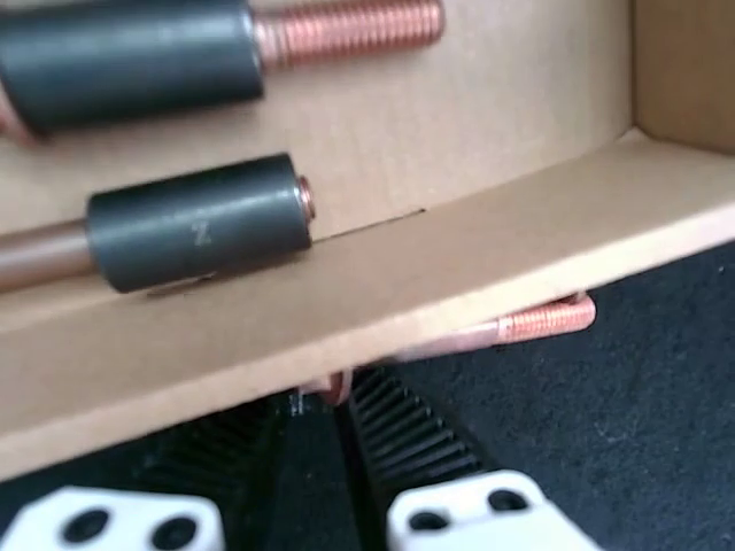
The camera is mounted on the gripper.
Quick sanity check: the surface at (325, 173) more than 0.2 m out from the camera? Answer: No.
